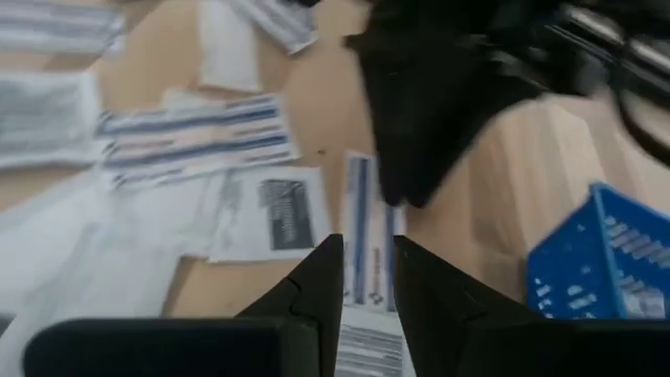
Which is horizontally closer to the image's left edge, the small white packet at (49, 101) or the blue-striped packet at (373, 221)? The small white packet
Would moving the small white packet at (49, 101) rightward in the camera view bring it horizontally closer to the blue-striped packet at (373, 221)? Yes
